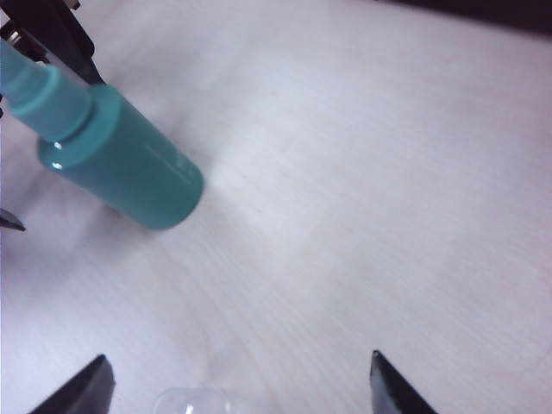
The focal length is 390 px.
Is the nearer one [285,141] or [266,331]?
[266,331]

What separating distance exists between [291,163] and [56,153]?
113 mm

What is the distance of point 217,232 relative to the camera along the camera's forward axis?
214mm

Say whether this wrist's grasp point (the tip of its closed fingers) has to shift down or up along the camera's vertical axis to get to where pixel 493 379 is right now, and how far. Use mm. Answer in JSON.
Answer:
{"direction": "down", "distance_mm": 26}

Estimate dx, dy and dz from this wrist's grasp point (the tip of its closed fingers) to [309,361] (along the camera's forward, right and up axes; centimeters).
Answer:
(7.2, 2.1, -2.9)

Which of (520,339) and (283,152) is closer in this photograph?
(520,339)

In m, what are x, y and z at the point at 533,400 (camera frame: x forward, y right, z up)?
(0.136, 0.088, -0.068)

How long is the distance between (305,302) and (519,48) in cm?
16.5

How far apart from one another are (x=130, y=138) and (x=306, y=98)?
0.343ft

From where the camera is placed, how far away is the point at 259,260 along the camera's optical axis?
0.20 meters

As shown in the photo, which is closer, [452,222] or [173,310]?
[452,222]

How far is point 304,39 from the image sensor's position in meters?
0.26

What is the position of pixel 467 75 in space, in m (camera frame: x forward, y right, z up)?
(0.201, 0.095, 0.066)

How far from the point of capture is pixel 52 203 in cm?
27.4

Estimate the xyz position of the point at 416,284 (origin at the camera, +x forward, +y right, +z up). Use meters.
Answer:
(0.166, 0.057, -0.033)

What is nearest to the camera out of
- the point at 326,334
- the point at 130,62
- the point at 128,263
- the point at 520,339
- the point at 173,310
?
the point at 520,339

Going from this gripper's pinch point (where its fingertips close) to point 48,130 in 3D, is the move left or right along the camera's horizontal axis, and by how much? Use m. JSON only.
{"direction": "left", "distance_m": 0.087}

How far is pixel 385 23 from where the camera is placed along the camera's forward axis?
0.24 m

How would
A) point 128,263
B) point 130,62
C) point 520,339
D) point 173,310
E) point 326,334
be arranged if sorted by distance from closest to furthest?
point 520,339 < point 326,334 < point 173,310 < point 128,263 < point 130,62

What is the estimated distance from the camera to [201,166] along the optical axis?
0.786 feet

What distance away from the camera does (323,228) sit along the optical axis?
0.631 ft

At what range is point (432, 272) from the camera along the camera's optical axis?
166 mm

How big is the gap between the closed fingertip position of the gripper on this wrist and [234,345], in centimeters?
9.2

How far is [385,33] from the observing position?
0.766 feet

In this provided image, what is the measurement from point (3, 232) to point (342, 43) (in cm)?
26.6

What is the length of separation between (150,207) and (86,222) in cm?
7.3

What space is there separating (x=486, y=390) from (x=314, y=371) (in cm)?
6.5
